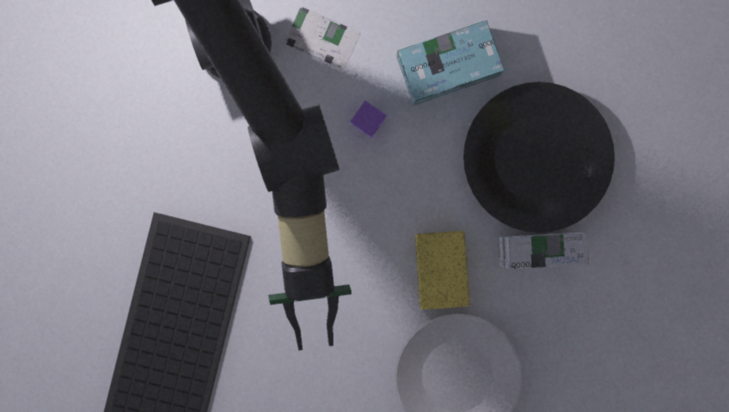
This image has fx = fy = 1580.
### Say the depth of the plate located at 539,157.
2.06 m.

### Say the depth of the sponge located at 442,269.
2.03 m.

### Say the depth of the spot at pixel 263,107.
1.65 m.

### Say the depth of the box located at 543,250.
1.89 m.

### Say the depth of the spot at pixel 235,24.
1.60 m.

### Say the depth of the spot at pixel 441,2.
2.06 m.

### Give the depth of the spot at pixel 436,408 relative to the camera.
2.05 m.

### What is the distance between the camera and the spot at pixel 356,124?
2.03 m.

